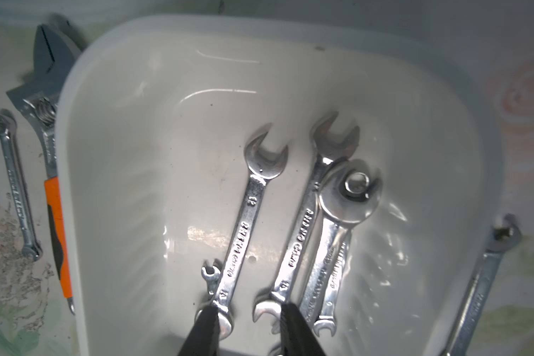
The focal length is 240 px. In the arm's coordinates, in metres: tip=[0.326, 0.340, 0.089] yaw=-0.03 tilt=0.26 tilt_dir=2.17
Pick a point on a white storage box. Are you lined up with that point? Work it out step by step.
White storage box: pixel (158, 31)
Spot straight below the gripper: (259, 223)
Offset right in the image ≈ -0.033 m
Offset up in the image ≈ 0.097 m
Image right, in the arm's axes = (cos(yaw), sin(yaw)) = (cos(-0.03), sin(-0.03)) = (1.000, -0.030)
Image up, in the arm's axes = (-sin(yaw), cos(yaw)) = (0.030, 1.000)
Move = offset right × image right + offset up × image up = -0.033 × (1.000, -0.030) + 0.097 × (0.030, 1.000) = (-0.030, 0.098) m
New position = tip + move = (0.326, 0.340) + (-0.030, 0.098) = (0.296, 0.438) m
Length of the move = √((-0.030)² + 0.098²) = 0.102 m
Lined up (within 0.02 m)? 0.102 ≥ 0.02, so no
